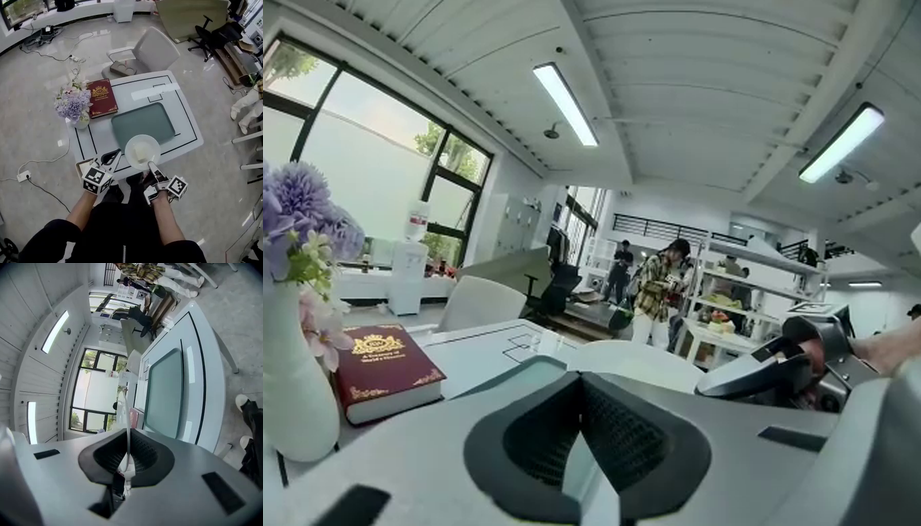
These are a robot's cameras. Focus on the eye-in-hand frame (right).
**Point [676, 155] is how far from the camera? In metres, please. Round it. Return JSON.**
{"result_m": 2.6}

**I'd like the distance from the camera to point [489, 179]. In metres, please. Round it. Return JSON.**
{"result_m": 3.1}

**How far off is point [492, 177] from whoever took this picture? In metres, please. Round it. Return JSON.**
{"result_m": 3.1}

**Measure the straight-line distance from point [525, 272] to point [489, 179]. In metres, please. Round it. Return JSON.**
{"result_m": 1.7}

